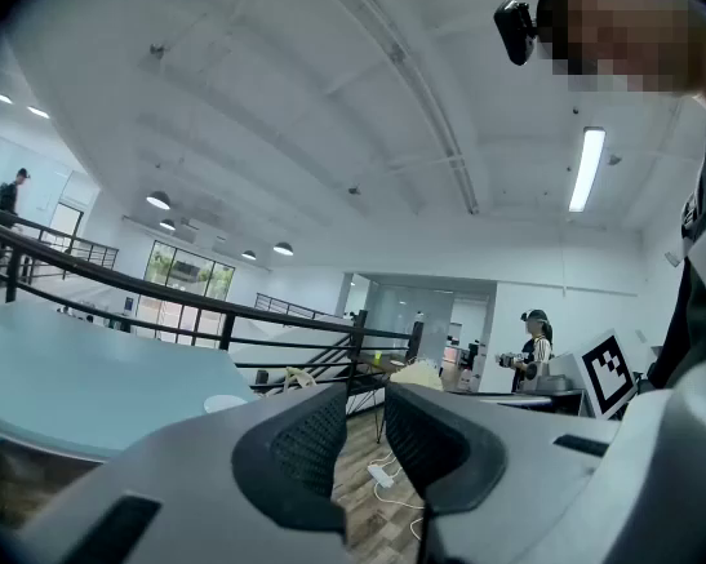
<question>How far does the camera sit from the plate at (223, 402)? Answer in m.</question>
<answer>0.55</answer>
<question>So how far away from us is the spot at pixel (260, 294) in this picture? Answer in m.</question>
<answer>6.60</answer>
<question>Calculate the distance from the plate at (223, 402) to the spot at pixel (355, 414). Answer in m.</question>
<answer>2.09</answer>
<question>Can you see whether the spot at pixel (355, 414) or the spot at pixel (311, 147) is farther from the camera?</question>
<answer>spot at pixel (311, 147)</answer>
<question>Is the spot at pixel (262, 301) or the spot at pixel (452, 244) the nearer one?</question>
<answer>spot at pixel (452, 244)</answer>
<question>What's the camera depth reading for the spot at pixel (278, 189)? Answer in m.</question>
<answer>4.30</answer>
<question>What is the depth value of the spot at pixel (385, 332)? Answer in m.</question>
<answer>2.57</answer>
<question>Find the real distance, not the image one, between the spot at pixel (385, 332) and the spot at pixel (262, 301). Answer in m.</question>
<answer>5.32</answer>
